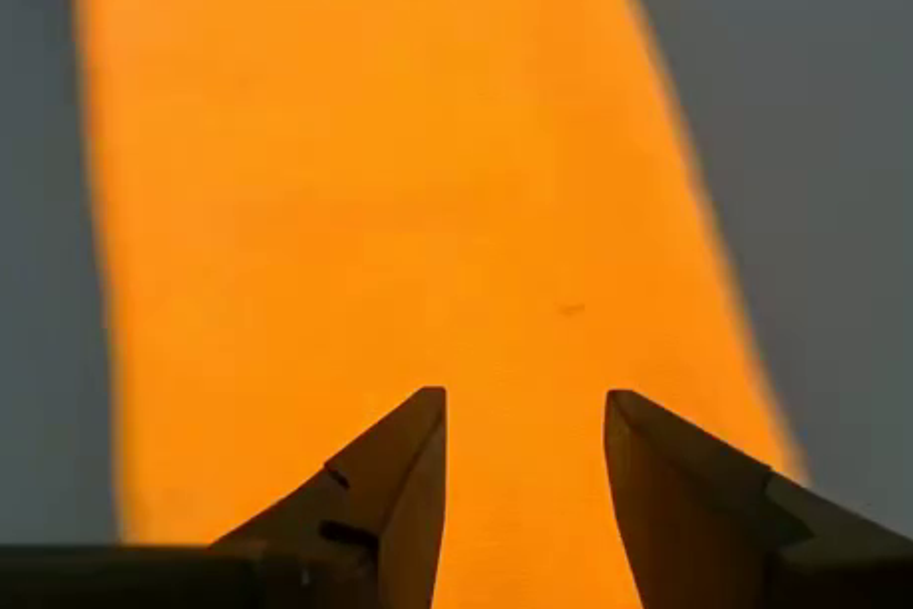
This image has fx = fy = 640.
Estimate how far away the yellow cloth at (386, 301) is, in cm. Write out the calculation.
True span ≈ 16.3 cm
Endpoints: (113, 328), (727, 269)
Apparent span = √((727 − 113)² + (328 − 269)²) = 617 px
Depth = focal length × true span / apparent span = 640 × 16.3 / 617 = 16.9 cm
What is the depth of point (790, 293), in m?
0.175
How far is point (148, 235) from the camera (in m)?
0.170
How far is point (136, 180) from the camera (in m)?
0.174
